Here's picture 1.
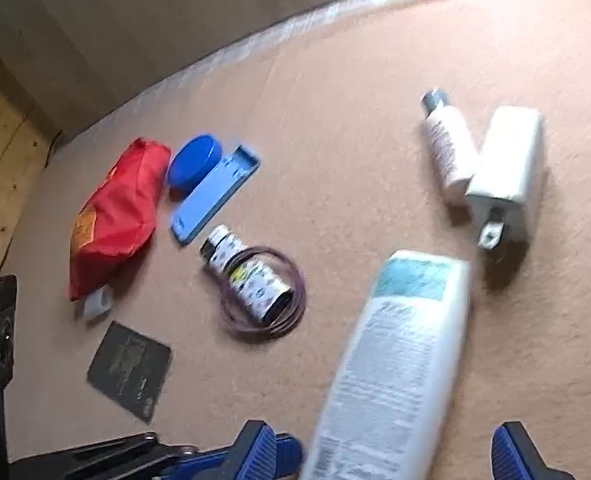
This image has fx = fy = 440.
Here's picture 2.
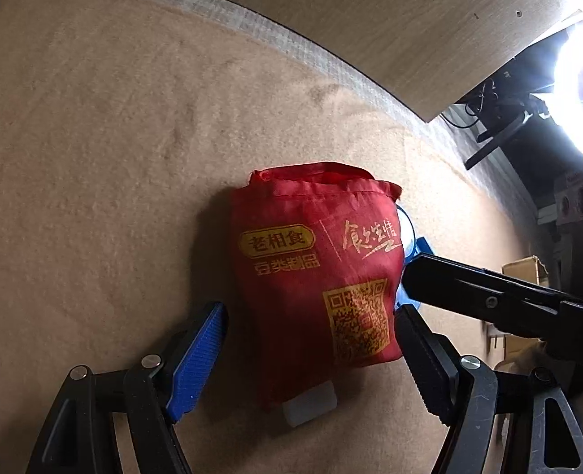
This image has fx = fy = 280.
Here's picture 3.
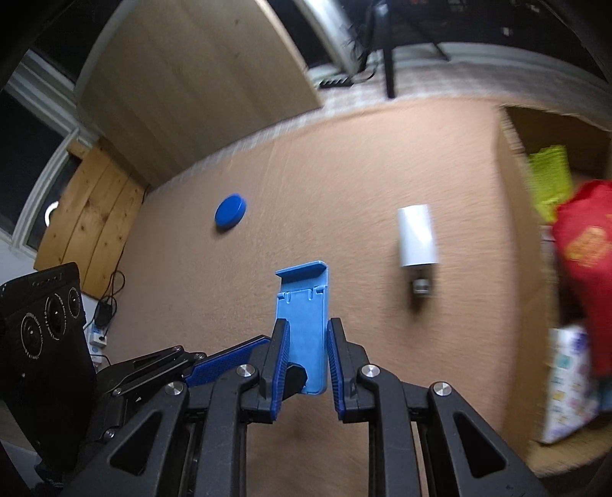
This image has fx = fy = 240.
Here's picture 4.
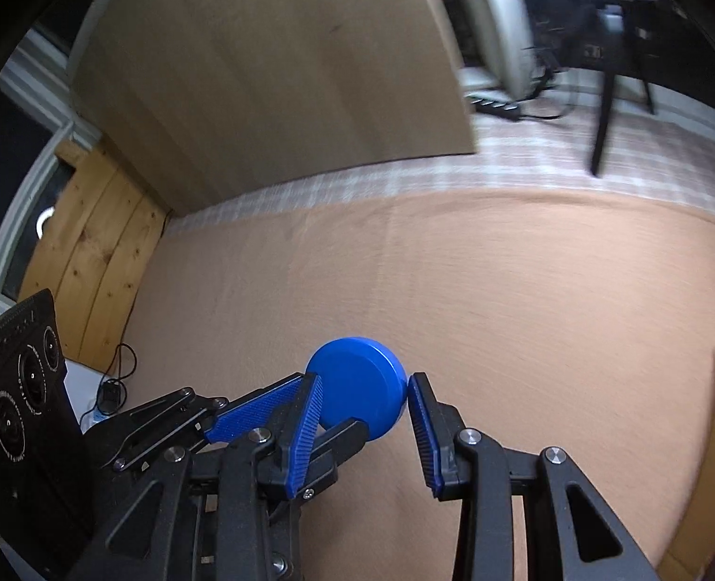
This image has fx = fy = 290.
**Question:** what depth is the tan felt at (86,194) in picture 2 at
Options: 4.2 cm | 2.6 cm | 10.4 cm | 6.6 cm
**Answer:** 10.4 cm

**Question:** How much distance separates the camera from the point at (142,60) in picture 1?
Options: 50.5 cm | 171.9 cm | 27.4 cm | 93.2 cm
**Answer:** 50.5 cm

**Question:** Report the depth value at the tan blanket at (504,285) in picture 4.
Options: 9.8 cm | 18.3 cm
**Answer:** 18.3 cm

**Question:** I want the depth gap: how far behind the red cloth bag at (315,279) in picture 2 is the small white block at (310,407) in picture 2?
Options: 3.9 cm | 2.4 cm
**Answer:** 2.4 cm

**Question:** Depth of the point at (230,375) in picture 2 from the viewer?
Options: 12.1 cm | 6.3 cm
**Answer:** 12.1 cm

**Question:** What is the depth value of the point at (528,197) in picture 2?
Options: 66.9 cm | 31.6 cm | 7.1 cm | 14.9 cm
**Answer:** 66.9 cm

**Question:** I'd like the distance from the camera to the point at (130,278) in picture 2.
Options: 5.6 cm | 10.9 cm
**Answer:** 10.9 cm

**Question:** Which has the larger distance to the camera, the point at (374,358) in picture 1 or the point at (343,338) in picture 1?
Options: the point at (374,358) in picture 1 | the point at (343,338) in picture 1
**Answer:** the point at (343,338) in picture 1

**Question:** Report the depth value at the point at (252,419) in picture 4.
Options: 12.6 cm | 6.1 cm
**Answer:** 12.6 cm

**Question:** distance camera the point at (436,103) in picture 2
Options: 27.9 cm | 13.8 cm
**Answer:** 27.9 cm

